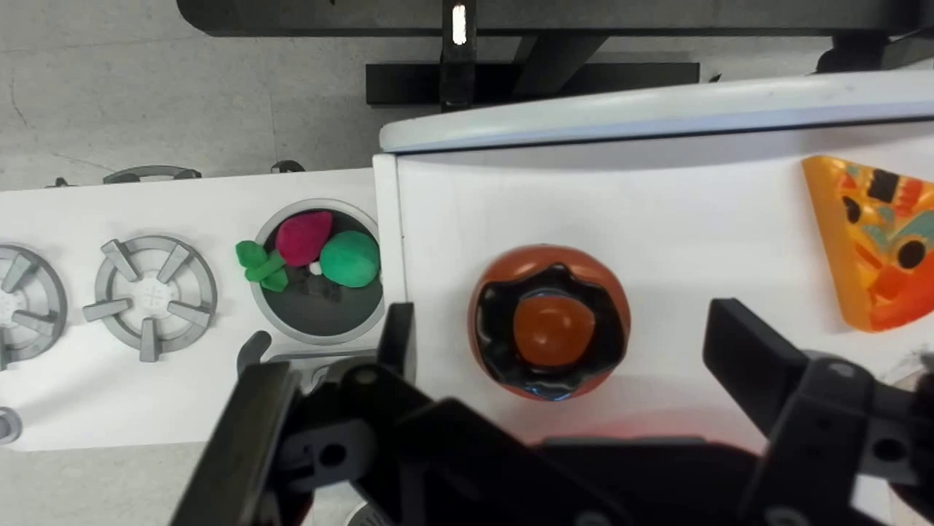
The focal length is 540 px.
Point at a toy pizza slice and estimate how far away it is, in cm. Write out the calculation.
Location: (873, 203)
Opposite edges: (865, 166), (907, 323)
Size in the image = √((907 - 865)² + (323 - 166)²) = 163 px
Actual size ≈ 6.0 cm
Distance from the camera = focal length × actual size / size in the image = 540 × 6.0 / 163 = 19.9 cm
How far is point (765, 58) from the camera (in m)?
0.939
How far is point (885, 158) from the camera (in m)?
0.203
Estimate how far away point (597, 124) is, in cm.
16.2
